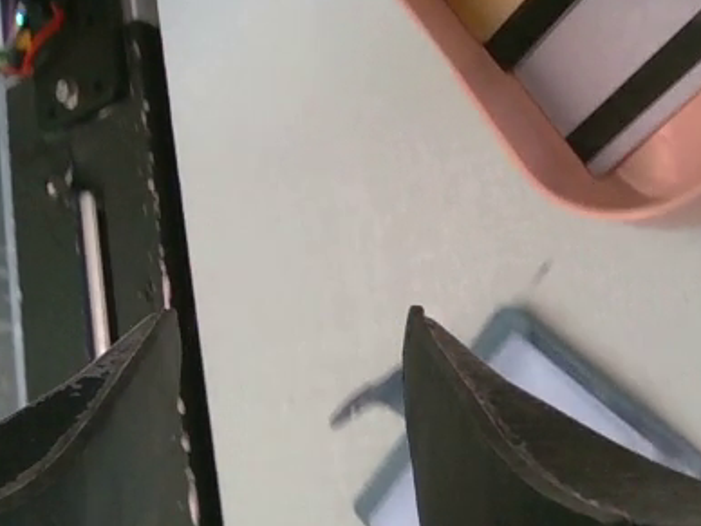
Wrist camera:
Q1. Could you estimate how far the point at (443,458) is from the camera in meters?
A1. 0.108

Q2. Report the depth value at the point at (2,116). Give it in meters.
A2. 0.468

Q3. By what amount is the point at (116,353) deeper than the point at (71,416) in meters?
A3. 0.027

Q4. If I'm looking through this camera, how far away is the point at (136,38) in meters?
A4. 0.405

